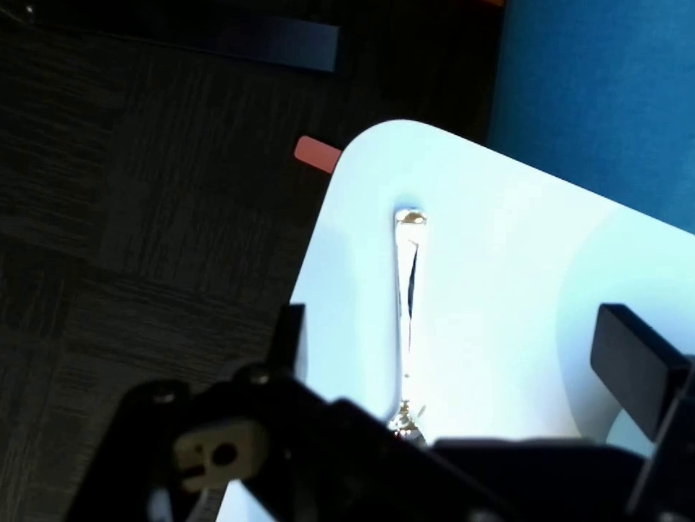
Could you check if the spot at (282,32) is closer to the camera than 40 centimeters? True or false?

False.

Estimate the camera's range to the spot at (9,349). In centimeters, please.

87.4 centimeters.

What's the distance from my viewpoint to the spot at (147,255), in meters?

0.872 meters.

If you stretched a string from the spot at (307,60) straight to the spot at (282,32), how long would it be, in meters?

0.054 meters.

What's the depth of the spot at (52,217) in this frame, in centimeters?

84.5 centimeters.

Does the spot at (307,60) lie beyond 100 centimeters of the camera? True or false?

False.

